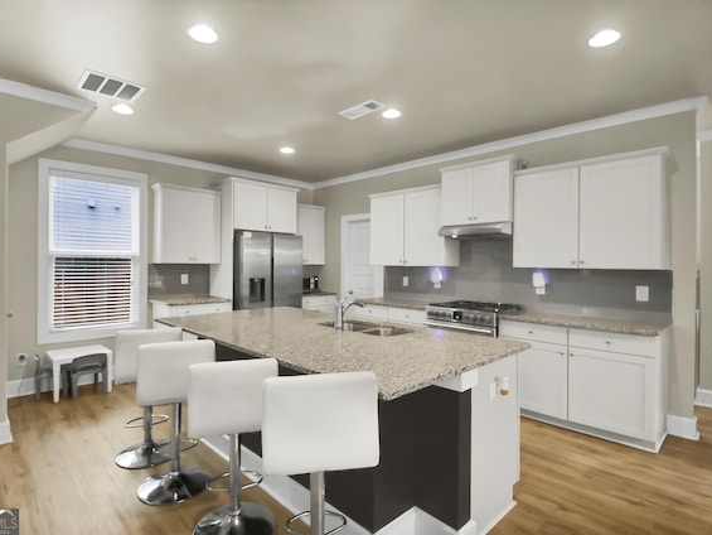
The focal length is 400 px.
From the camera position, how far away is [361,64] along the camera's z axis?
2.64 meters

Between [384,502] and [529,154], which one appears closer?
[384,502]

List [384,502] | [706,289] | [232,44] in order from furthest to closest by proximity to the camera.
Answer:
[706,289], [232,44], [384,502]

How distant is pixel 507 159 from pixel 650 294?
5.47ft

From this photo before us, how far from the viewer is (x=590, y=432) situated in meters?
3.29

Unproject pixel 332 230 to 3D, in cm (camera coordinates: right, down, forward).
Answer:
(-38, -58, 629)

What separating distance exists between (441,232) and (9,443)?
4122 millimetres

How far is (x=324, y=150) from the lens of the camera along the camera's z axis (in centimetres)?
469

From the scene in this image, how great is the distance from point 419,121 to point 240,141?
1928 millimetres

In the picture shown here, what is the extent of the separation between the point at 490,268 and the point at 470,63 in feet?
7.59

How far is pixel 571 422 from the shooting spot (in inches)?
133

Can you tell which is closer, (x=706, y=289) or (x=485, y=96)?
(x=485, y=96)

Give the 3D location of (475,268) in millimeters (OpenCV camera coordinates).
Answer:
(1330, 7, 4535)

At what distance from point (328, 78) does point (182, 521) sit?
286 cm

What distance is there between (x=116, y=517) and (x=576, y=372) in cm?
330

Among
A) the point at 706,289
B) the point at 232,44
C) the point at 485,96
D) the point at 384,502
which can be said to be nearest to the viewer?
the point at 384,502

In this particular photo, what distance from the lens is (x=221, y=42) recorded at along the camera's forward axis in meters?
2.35

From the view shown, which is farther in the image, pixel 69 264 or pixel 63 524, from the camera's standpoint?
pixel 69 264

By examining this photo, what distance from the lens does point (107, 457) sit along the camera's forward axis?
2745mm

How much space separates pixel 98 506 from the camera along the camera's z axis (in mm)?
2194

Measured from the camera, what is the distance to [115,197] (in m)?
4.53

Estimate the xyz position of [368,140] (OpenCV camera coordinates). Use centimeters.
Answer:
(13, -135, 430)

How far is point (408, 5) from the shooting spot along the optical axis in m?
2.04
